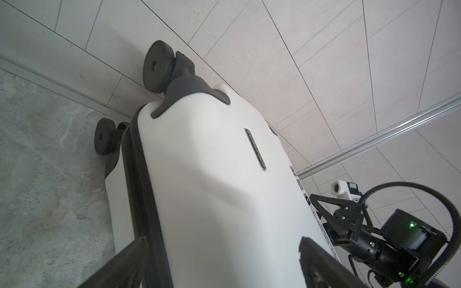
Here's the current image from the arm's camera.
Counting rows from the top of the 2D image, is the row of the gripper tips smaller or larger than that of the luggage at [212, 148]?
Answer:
larger
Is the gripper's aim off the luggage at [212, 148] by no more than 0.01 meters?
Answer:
no
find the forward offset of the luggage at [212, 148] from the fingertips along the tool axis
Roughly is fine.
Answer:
7 centimeters
